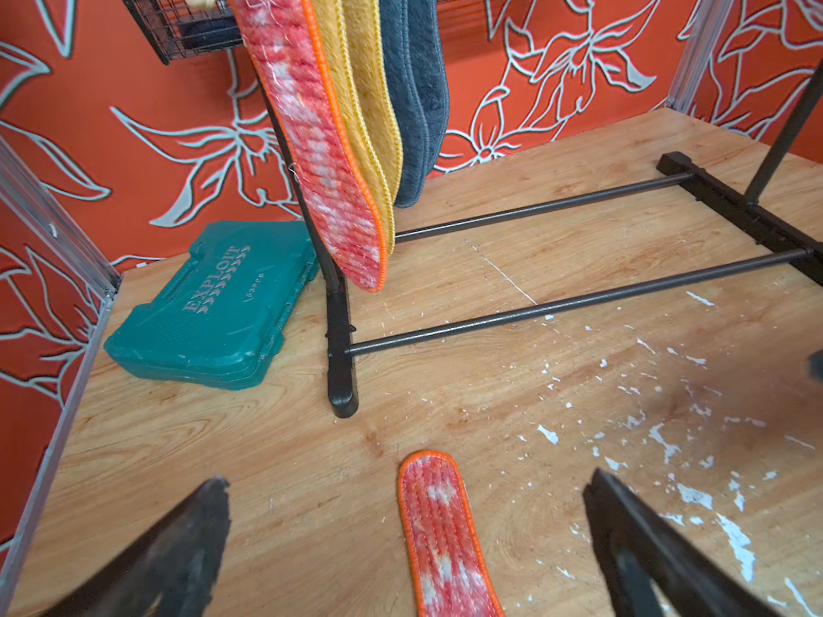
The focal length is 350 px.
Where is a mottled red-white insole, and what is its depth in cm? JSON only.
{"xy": [455, 592], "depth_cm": 25.0}
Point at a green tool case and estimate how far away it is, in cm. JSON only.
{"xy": [204, 335], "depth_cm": 38.3}
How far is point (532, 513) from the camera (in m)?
0.28
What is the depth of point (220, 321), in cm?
39.4
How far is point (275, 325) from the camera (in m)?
0.41
